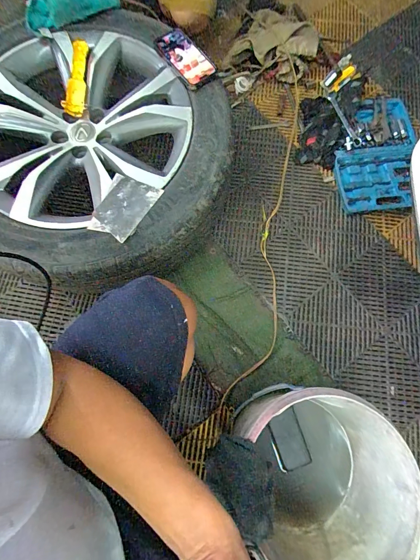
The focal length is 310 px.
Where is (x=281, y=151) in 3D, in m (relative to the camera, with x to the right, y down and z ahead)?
(0.228, -0.406, 0.967)

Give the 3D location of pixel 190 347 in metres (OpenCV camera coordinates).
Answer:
(-0.029, 0.101, 0.459)

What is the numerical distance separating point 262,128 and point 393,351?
77.4 centimetres

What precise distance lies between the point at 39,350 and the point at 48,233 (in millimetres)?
393

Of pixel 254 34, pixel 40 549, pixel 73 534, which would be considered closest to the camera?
pixel 40 549

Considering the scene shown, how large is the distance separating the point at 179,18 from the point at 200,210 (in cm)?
70.5

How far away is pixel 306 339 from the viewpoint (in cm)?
83.2

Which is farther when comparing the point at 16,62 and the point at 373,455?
the point at 16,62

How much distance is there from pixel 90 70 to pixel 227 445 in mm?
880

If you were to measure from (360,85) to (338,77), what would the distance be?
0.257ft

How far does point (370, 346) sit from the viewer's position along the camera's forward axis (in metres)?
0.819

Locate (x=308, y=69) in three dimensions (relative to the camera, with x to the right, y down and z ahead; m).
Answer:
(0.315, -0.668, 0.972)

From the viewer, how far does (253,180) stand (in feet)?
3.095

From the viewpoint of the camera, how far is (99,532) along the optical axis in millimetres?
344

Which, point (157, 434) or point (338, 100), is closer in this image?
point (157, 434)

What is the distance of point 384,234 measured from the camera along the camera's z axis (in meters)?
0.902

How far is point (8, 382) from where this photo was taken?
27.5 cm

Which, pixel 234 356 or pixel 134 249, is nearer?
pixel 134 249

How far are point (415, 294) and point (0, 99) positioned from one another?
1188mm

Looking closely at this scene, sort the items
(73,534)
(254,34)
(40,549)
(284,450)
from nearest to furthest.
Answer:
1. (40,549)
2. (73,534)
3. (284,450)
4. (254,34)

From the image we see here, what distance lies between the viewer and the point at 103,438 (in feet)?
1.032

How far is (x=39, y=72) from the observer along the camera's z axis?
744 millimetres

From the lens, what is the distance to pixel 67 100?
0.765 meters
